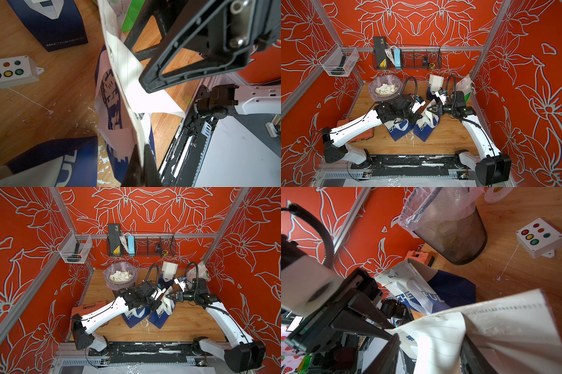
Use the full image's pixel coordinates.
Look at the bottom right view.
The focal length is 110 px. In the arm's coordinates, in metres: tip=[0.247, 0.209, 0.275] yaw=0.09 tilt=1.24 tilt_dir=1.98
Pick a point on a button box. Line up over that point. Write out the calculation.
Button box: pixel (539, 237)
Where the gripper would land: (430, 338)
Gap right in the image ≈ 0.169 m
Gap up in the image ≈ 0.220 m
Image right, in the arm's axes = (cos(yaw), sin(yaw)) = (cos(0.09), sin(0.09)) = (0.996, 0.090)
Image up, in the arm's axes = (-sin(yaw), cos(yaw)) = (-0.090, 0.996)
Move = gap right × image right + gap up × image up = 0.169 × (0.996, 0.090) + 0.220 × (-0.090, 0.996) = (0.149, 0.234) m
Goal = tip + move = (0.247, 0.209) + (0.149, 0.234) = (0.396, 0.443) m
Distance to move = √(0.149² + 0.234²) = 0.277 m
Lined up to begin with (within 0.02 m)? 0.277 ≥ 0.02, so no
